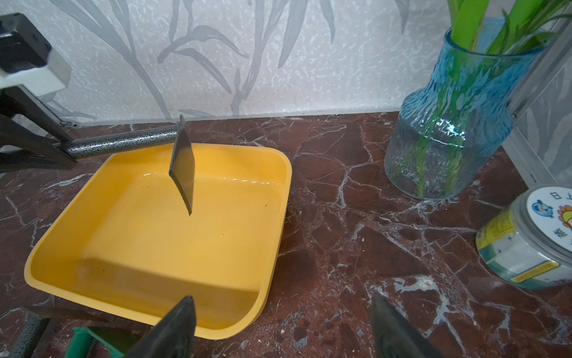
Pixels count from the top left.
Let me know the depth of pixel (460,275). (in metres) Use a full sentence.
Looking through the camera, pixel (460,275) is about 0.276 metres away.
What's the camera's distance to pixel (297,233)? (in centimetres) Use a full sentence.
In camera coordinates, pixel (297,233) has a depth of 33.7 centimetres.
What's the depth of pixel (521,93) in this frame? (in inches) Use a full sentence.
Along the camera's viewing axis, pixel (521,93) is 16.6 inches out.
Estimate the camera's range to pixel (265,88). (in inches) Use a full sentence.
In this image, the depth of pixel (265,88) is roughly 20.0 inches.
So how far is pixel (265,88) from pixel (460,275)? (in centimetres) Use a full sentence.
Between pixel (265,88) and pixel (460,275), the distance is 47.8 centimetres.
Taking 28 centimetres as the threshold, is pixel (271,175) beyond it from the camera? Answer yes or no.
yes
